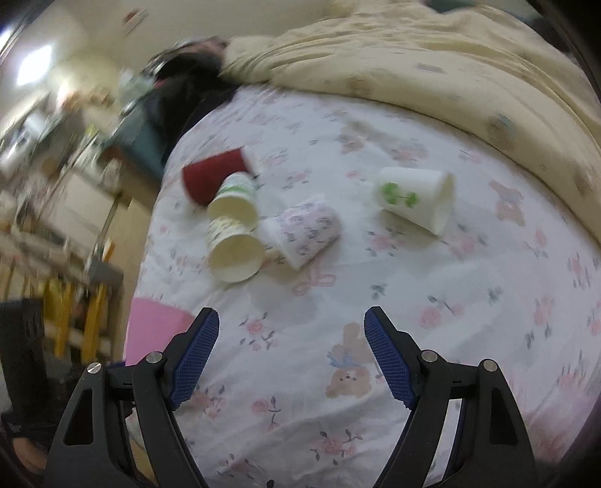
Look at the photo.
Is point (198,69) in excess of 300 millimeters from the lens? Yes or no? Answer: Yes
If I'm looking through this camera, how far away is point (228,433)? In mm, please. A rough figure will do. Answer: 192
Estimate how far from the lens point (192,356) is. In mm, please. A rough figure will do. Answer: 81
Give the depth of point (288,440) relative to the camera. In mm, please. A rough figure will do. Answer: 168
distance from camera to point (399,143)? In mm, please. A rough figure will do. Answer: 295
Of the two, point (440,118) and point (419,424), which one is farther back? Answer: point (440,118)
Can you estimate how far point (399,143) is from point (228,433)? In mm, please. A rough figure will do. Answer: 446
